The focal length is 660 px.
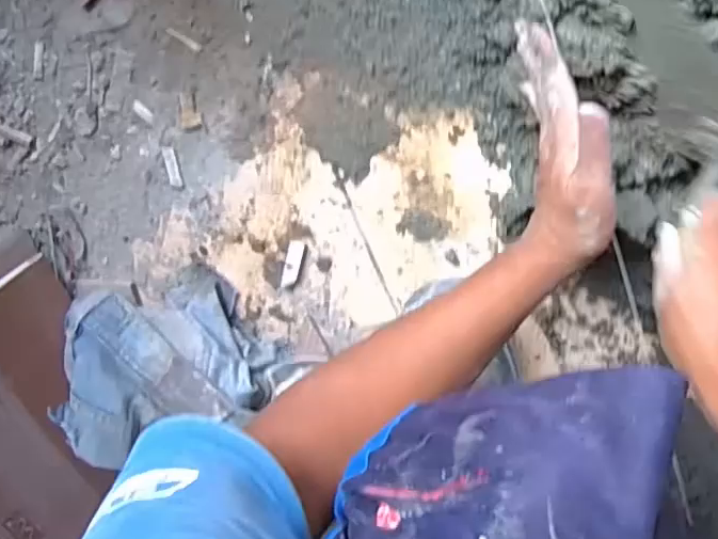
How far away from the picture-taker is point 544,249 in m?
0.392

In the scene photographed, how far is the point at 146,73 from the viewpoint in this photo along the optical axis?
1.737 feet

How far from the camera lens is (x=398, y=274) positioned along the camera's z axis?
573 mm

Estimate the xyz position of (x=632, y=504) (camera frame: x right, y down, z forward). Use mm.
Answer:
(82, 76, 186)

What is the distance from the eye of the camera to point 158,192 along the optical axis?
577 millimetres

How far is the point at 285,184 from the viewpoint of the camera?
21.88 inches

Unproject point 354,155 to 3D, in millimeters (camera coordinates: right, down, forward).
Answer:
(-5, -92, 533)

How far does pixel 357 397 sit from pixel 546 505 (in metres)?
0.210

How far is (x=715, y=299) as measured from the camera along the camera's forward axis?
1.144 ft

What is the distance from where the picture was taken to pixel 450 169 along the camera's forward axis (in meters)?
0.527

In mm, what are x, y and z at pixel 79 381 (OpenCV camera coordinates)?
(-256, 99, 545)

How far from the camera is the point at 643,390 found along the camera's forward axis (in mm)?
206

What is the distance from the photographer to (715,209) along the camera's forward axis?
0.367m

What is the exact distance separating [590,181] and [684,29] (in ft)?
0.406
